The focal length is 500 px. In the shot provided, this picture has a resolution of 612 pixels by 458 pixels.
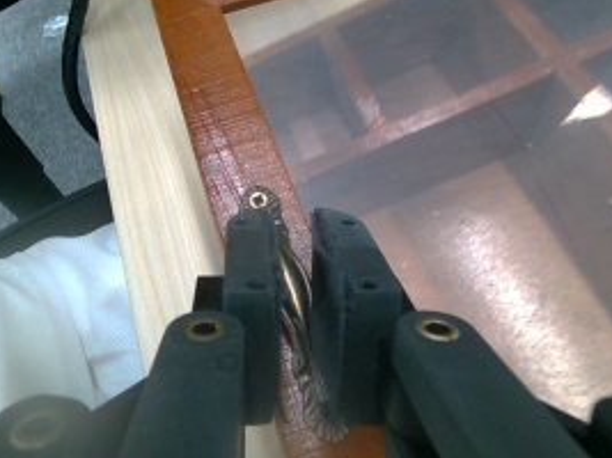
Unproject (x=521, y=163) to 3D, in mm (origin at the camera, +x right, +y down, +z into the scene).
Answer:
(83, -26, 204)

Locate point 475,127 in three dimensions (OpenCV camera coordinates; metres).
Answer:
(0.068, -0.042, 0.211)

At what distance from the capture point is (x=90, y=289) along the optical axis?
32.3 centimetres

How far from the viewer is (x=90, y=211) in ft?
1.465

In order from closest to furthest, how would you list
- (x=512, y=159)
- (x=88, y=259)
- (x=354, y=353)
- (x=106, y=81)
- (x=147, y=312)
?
1. (x=354, y=353)
2. (x=512, y=159)
3. (x=147, y=312)
4. (x=106, y=81)
5. (x=88, y=259)

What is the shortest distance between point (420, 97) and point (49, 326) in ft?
0.887

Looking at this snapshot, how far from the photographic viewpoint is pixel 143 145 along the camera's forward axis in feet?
0.900

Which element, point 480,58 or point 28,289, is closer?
point 480,58

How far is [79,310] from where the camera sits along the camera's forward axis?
32.3cm

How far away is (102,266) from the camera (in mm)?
328

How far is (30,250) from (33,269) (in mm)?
31

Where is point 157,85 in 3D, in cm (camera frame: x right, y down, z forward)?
(-9.0, -8.7, 29.1)

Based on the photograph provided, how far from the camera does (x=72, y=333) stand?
0.320 meters

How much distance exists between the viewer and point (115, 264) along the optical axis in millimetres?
327

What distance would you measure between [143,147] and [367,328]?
0.227 metres

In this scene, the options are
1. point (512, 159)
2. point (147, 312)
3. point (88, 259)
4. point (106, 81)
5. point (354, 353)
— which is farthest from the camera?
point (88, 259)

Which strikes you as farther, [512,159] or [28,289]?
[28,289]

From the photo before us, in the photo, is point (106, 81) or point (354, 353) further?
point (106, 81)

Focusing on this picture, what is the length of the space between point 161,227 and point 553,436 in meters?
0.219

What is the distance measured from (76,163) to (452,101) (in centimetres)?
130.8

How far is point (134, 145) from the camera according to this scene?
27.6 centimetres

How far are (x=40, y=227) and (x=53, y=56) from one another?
133.8cm

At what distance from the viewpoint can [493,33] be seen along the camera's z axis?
232mm
